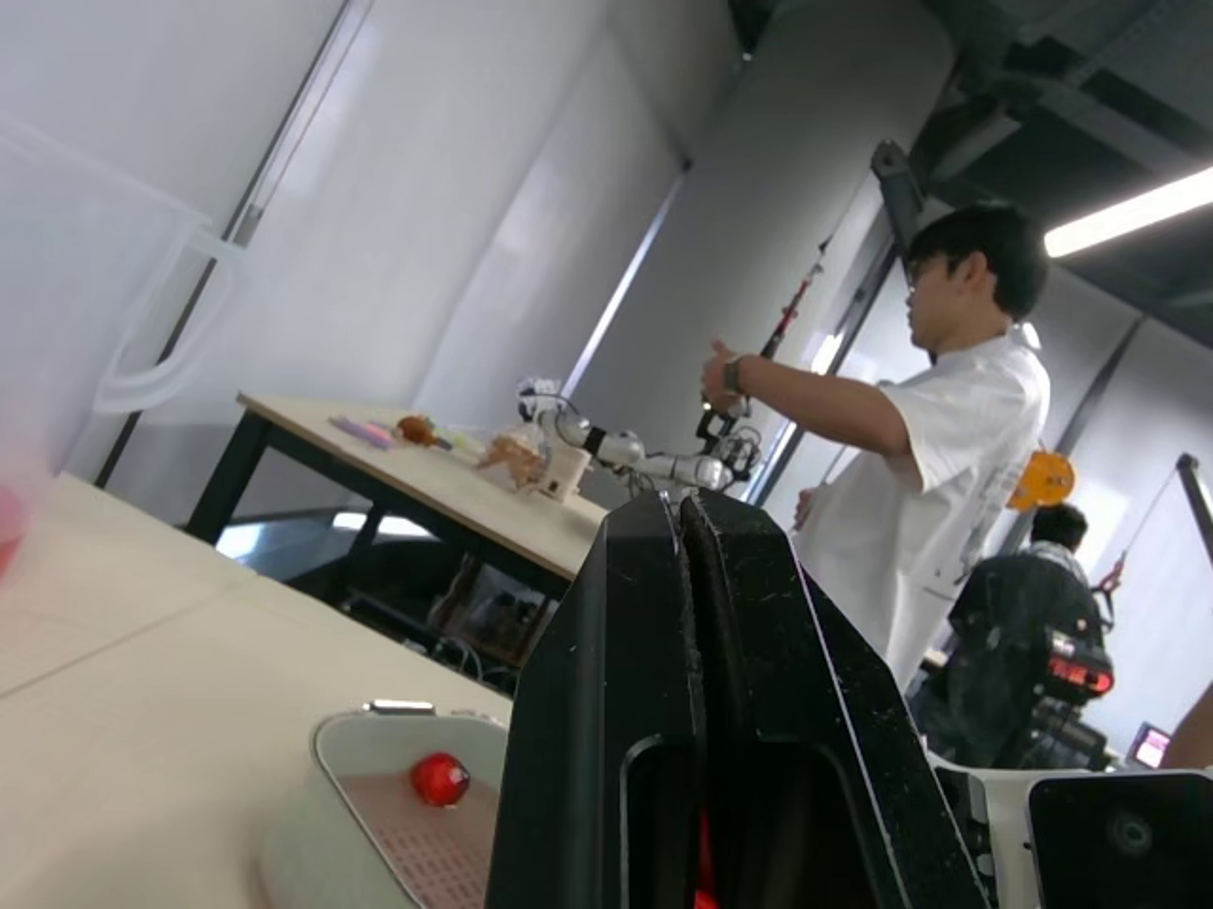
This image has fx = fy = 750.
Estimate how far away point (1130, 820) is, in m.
0.157
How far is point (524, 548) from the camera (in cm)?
128.5
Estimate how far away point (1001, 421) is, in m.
1.080
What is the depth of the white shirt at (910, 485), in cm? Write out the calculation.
Physical size ≈ 23.0 cm
Opposite edges: (857, 456), (988, 529)
Size in the image = sqrt((988 - 857)^2 + (529 - 456)^2) = 150 px
Distance from the camera = focal length * physical size / size in the image = 750 * 23.0 / 150 = 115.0 cm
